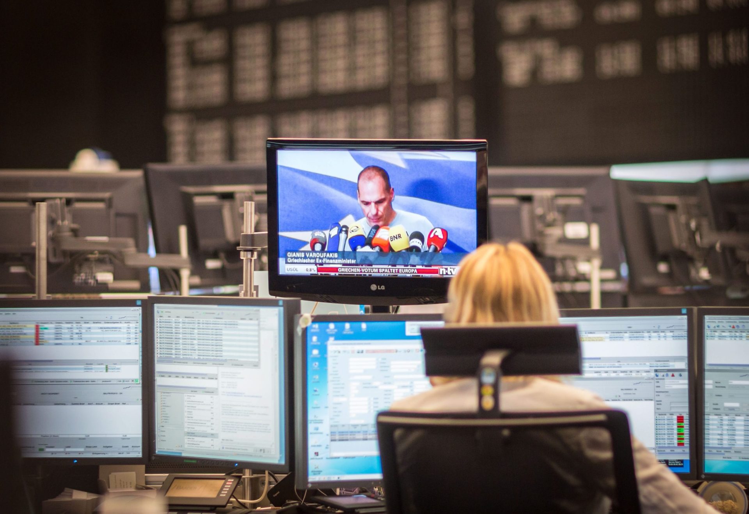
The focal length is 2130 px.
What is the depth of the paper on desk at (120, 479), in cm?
460.9
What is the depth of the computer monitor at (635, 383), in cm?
445.0
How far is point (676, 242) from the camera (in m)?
5.569
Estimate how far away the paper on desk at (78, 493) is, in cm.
455.3
